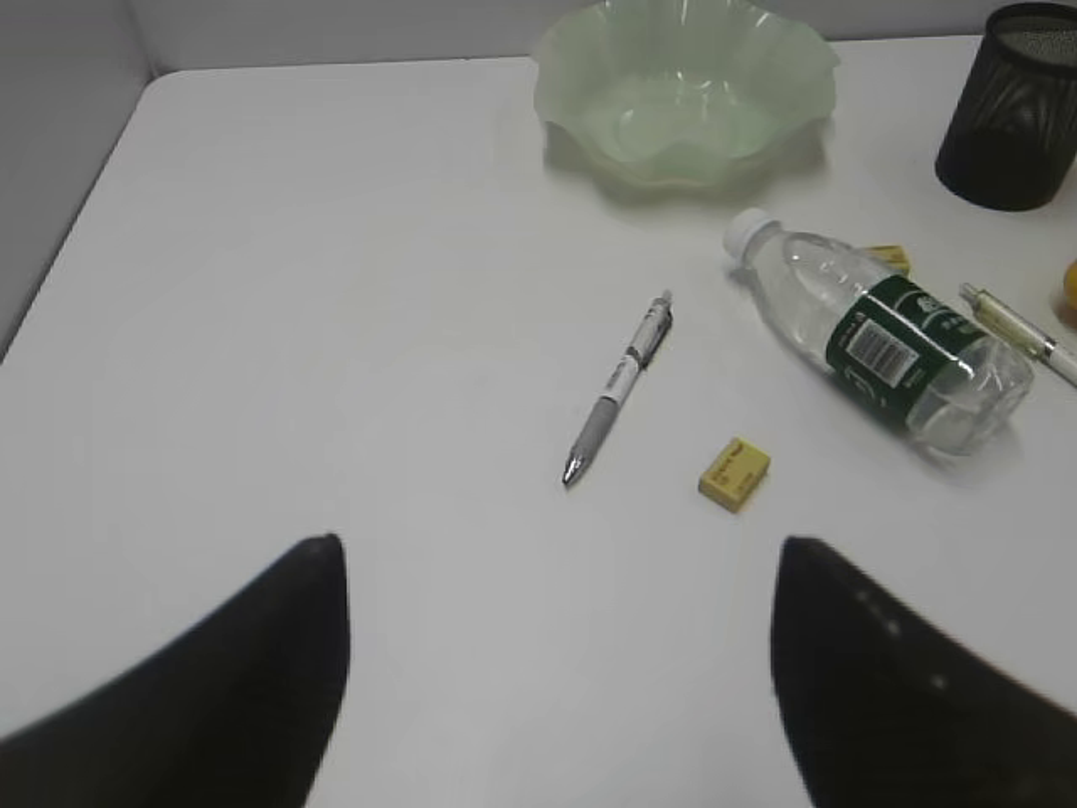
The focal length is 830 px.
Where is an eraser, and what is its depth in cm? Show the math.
Location: (736, 473)
Endpoints: (714, 501), (756, 446)
Size in the image = sqrt((756 - 714)^2 + (501 - 446)^2) = 69 px
Real size: about 3.5 cm
Depth = focal length * real size / size in the image = 830 * 3.5 / 69 = 42.1 cm
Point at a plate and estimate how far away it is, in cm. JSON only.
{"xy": [682, 86], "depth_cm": 64.2}
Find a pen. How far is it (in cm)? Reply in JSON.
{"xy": [618, 388], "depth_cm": 44.1}
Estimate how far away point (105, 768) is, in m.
0.07
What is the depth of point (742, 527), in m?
0.39
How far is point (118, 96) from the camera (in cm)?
64.7
